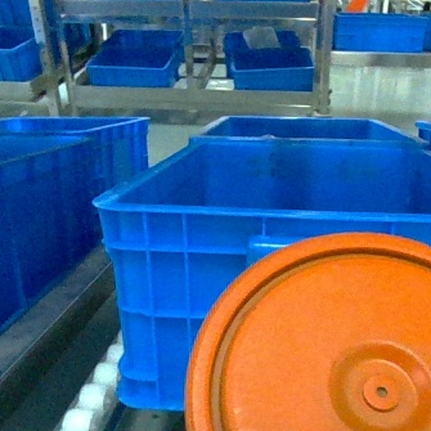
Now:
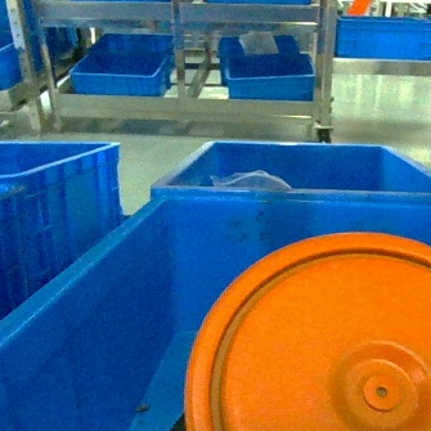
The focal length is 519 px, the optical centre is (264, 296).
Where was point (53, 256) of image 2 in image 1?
hidden
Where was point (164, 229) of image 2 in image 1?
[200, 165]
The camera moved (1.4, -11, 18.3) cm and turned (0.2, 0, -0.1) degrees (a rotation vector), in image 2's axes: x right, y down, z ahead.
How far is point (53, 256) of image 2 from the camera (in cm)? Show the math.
Match in image 1: hidden, so can't triangulate
Estimated depth ~ 69.9 cm
